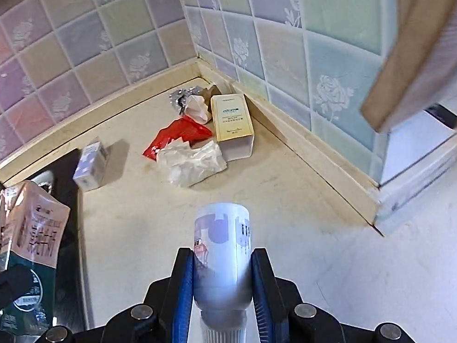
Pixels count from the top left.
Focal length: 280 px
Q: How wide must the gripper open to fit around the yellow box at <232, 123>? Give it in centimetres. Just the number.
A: 4.7
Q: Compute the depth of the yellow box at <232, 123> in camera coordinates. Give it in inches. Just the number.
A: 13.7
